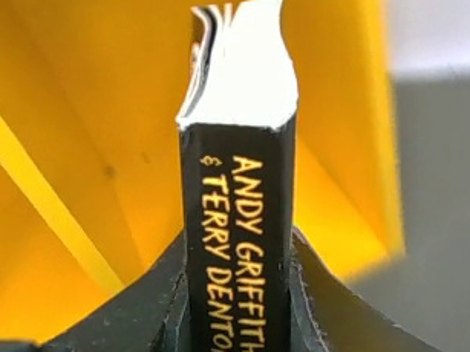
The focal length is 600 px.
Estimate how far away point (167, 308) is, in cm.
9.4
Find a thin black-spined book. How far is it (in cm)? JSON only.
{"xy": [238, 114], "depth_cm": 9.2}
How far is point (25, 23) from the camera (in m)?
0.45
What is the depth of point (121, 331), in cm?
8.4
